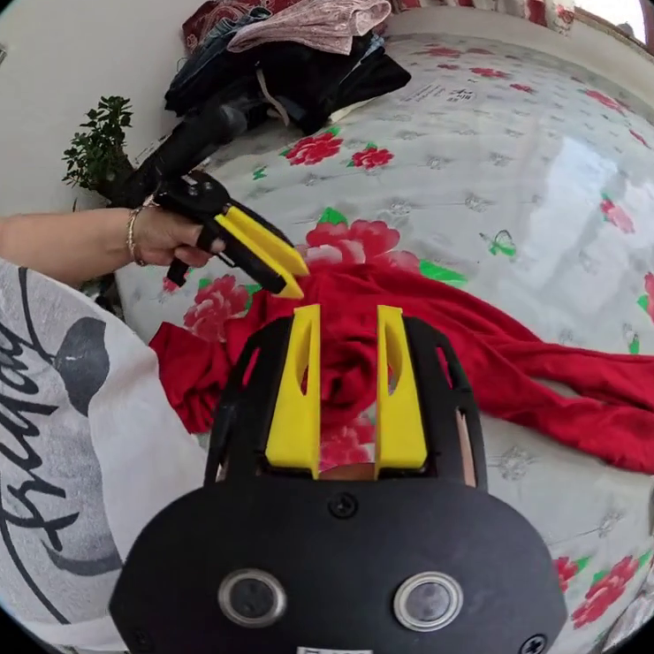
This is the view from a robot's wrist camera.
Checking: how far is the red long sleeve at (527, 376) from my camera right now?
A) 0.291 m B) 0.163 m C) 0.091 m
A
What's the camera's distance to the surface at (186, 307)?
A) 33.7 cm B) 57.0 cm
B
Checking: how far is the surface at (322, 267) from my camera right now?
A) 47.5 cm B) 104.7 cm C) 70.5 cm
A
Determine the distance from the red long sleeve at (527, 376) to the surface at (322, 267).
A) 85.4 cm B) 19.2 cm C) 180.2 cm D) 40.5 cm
D
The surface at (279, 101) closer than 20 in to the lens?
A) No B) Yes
A
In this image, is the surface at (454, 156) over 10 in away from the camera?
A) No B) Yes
B
